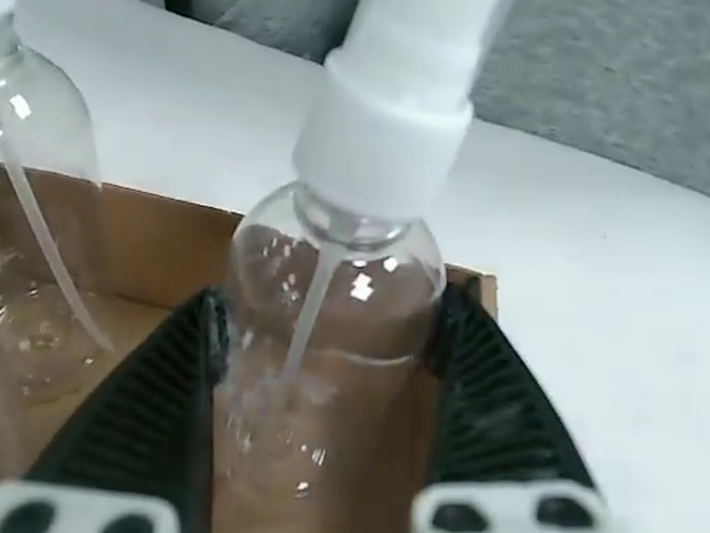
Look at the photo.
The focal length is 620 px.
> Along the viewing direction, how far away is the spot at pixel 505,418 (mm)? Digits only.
98
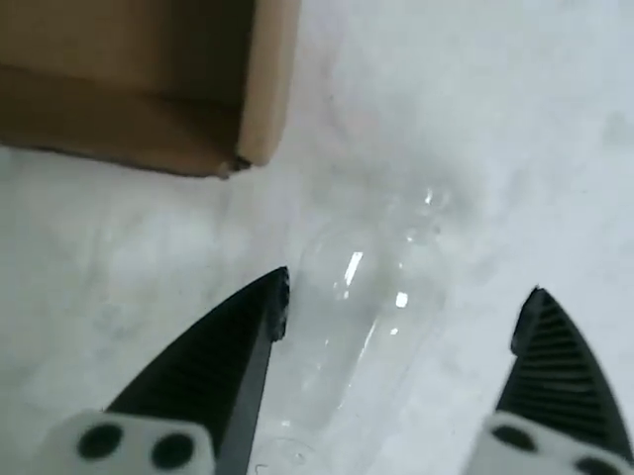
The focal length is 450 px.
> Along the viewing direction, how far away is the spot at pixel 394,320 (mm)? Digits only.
167
